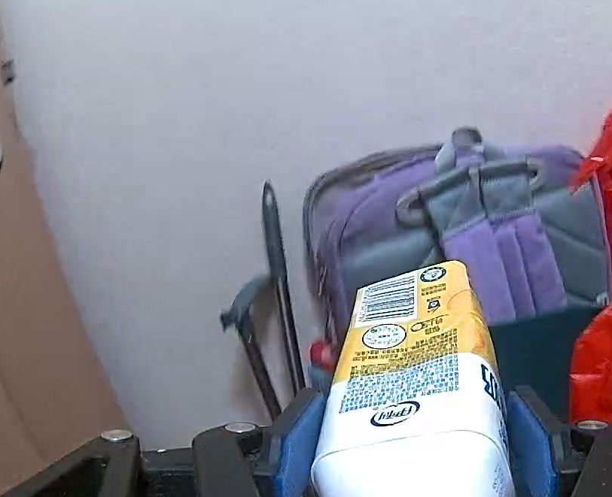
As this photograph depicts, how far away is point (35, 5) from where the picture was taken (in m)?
0.605

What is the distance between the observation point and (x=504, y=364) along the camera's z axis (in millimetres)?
447

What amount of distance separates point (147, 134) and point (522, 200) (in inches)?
17.21

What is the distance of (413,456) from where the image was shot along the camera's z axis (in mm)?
109

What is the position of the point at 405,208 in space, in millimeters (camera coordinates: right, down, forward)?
(86, -35, 488)

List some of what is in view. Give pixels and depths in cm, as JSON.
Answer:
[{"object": "purple backpack", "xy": [458, 231], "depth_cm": 48.3}]

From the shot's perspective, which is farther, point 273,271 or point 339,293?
point 273,271

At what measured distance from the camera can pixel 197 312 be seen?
0.724 m

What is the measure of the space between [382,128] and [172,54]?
271 mm

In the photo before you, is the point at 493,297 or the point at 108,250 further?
the point at 108,250

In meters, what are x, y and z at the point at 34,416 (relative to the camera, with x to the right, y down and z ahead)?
(-0.342, 0.197, 0.618)

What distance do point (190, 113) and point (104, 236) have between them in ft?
0.619

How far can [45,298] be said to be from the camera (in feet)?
1.983

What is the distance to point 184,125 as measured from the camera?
66.2 centimetres

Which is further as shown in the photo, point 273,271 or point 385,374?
point 273,271

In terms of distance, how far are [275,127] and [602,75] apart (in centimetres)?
43.5

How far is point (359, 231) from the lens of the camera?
1.629 ft

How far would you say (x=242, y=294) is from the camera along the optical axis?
664 millimetres
